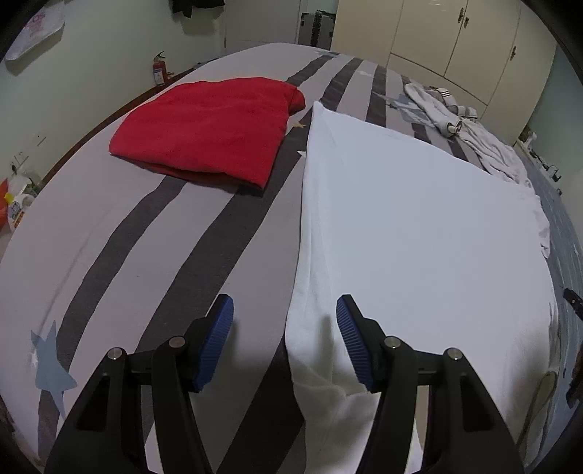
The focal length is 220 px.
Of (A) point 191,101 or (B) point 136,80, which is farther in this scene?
(B) point 136,80

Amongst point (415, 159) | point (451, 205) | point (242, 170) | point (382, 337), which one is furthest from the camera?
point (415, 159)

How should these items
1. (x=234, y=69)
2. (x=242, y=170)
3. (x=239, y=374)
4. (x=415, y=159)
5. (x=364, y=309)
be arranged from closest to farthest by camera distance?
(x=239, y=374)
(x=364, y=309)
(x=242, y=170)
(x=415, y=159)
(x=234, y=69)

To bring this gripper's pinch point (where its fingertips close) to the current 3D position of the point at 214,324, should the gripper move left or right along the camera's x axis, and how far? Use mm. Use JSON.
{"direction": "left", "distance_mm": 32}

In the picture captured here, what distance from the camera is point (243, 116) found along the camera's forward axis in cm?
23.8

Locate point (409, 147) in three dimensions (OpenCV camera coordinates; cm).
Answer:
(20.0, -15.0, 30.5)

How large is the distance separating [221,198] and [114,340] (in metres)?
0.169

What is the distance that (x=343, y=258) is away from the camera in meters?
0.185

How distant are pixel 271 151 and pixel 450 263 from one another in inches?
8.97

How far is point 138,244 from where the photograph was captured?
0.178m

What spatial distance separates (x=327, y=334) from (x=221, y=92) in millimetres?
332

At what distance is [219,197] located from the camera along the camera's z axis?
0.214 metres

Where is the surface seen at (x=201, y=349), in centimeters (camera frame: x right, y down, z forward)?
(-3.2, 4.1, 7.2)

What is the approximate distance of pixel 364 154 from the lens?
27.2 cm

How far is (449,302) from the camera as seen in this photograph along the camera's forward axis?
6.69 inches

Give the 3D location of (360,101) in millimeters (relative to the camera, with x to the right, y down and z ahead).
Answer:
(155, -290, 389)

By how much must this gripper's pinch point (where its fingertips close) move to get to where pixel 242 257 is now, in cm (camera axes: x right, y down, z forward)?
(-3.6, -2.0, 5.2)

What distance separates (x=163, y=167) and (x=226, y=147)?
8.6 cm

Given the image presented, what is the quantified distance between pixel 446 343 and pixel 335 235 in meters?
0.147

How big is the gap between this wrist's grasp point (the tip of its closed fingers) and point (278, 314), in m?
0.038

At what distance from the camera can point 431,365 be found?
63 mm

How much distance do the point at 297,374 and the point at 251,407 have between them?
43 mm

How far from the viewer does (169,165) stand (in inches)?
8.44

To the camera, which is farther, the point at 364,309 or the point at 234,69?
the point at 234,69

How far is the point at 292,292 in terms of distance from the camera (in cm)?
17.1

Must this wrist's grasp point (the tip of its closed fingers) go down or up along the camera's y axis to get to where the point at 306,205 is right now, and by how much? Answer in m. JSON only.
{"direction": "up", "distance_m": 0.066}

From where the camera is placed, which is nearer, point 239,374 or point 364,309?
point 239,374
